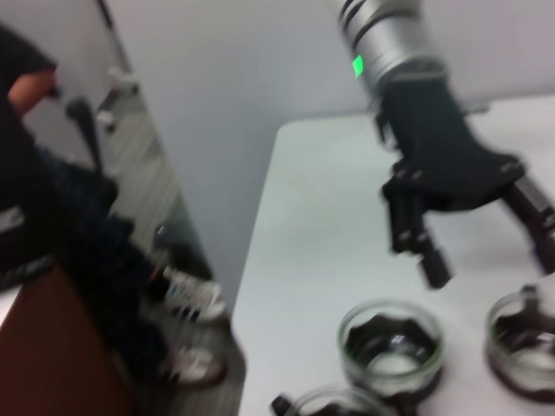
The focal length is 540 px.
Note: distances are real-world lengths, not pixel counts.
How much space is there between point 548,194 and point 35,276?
29.51 inches

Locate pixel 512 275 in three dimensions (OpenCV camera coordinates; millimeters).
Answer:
(204, 58, 475)

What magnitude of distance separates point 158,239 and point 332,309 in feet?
4.143

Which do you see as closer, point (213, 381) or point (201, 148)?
point (201, 148)

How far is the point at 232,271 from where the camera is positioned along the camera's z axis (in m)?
1.044

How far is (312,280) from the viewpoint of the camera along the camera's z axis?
518 millimetres

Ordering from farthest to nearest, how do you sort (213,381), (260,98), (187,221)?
(187,221) > (213,381) > (260,98)

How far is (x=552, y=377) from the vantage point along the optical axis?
1.166 feet

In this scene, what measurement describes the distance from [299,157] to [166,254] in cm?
114.2

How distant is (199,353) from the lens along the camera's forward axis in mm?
1363

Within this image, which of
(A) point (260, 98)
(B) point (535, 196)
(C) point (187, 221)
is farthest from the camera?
(C) point (187, 221)

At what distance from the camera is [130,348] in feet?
4.152

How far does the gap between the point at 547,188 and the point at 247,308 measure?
12.84 inches

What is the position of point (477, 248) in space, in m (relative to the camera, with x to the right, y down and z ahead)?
(0.186, 0.037, 0.509)

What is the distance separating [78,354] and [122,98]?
2.078 m

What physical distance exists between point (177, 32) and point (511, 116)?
1.456 feet

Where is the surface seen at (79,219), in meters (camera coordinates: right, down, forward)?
(-0.423, 0.024, 1.180)

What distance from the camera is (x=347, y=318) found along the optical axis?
0.416m

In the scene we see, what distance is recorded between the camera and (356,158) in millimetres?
671

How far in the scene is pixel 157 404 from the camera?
4.402 feet

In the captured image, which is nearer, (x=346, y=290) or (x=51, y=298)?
(x=346, y=290)

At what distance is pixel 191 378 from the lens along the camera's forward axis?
132.3cm

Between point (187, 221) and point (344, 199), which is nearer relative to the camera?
point (344, 199)
